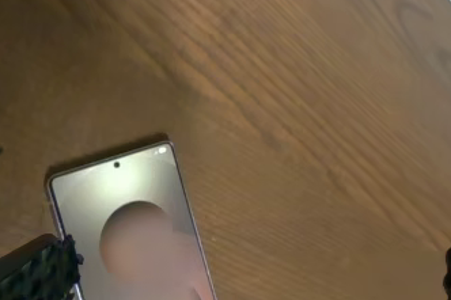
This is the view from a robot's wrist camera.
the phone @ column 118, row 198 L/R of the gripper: left
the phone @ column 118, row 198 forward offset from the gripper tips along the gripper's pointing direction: 13 cm
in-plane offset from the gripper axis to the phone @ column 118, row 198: 8 cm left, then 9 cm down
